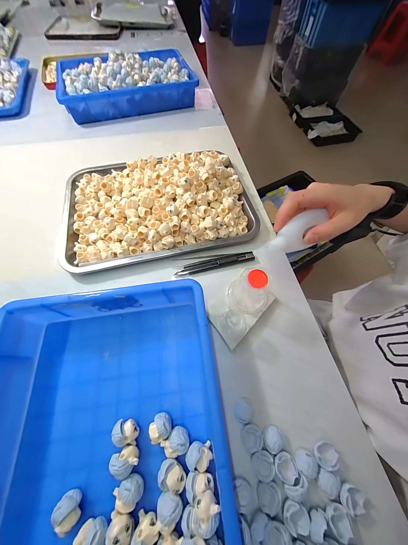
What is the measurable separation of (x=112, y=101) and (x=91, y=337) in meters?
0.592

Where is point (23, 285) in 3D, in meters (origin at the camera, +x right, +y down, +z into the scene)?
(-0.298, 0.022, 0.305)

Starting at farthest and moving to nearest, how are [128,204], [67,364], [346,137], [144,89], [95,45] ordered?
[346,137] > [95,45] > [144,89] > [128,204] > [67,364]

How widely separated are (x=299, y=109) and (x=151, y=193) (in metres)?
2.252

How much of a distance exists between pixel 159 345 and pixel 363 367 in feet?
0.894

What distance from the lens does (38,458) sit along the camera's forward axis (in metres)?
0.210

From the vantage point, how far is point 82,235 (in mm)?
326

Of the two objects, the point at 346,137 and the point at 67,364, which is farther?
the point at 346,137

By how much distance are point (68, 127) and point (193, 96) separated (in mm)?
357

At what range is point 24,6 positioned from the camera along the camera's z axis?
0.898 meters

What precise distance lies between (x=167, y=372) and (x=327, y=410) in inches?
8.16

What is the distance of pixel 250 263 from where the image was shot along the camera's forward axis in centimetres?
32.4

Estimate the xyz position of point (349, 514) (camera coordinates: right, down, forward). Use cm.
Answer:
(14.2, 23.7, 18.2)

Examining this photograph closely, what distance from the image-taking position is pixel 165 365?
25.2 cm

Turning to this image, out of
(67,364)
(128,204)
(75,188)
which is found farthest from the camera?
(75,188)

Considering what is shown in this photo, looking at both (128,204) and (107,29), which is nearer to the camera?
(128,204)

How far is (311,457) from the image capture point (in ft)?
0.669

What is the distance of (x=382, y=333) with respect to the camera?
0.227m

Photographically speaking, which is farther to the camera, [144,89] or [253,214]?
[144,89]

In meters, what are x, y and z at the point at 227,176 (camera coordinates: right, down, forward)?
(0.050, -0.199, 0.385)

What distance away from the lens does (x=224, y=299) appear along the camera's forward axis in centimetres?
28.6

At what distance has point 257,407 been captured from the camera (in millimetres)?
231

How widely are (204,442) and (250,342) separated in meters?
0.127
